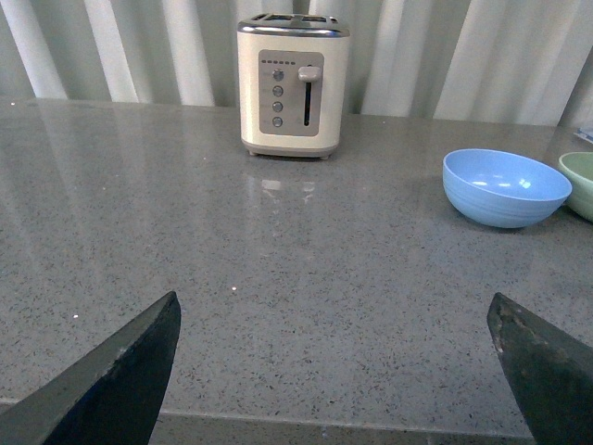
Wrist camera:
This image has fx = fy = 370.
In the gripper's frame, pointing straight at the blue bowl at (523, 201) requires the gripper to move down.
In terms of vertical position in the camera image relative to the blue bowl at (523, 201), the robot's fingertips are further down.
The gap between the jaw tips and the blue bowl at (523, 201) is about 33.4cm.
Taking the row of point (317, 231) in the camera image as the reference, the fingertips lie below it.
